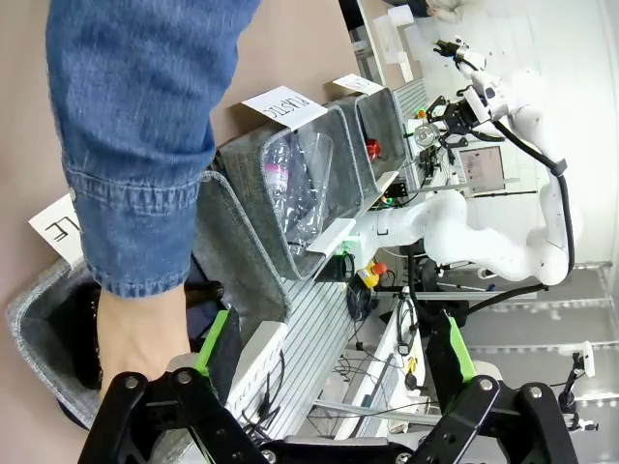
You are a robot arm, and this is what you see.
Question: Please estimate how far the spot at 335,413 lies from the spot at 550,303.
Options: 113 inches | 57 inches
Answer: 113 inches

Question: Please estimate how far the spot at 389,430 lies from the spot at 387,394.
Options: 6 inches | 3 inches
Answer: 6 inches

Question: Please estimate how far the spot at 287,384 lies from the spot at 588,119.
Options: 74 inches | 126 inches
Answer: 126 inches

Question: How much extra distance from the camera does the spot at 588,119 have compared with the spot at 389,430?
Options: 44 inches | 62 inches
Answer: 44 inches

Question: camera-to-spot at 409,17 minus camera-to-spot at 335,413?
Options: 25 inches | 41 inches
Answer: 41 inches

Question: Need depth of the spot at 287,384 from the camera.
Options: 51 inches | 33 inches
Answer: 33 inches

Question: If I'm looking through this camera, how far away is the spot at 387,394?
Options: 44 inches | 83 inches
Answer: 44 inches

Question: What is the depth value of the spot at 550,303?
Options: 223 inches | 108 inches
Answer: 108 inches

